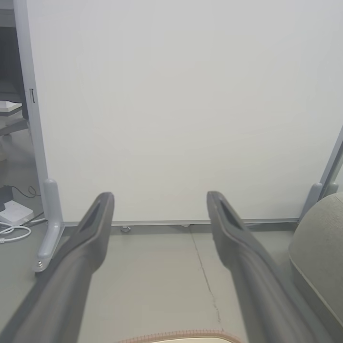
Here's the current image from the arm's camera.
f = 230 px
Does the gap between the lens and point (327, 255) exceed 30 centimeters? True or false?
true
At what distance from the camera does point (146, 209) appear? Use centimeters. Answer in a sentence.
The distance between the lens and point (146, 209) is 77.7 centimeters.
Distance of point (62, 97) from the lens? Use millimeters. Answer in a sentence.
Point (62, 97) appears at a camera distance of 561 millimeters.
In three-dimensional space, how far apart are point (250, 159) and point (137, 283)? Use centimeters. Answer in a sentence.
The segment joining point (250, 159) and point (137, 283) has a length of 50.6 centimeters.
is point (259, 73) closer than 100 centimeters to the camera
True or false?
true
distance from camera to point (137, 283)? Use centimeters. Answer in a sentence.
Relative to the camera, point (137, 283) sits at a depth of 64.4 centimeters.
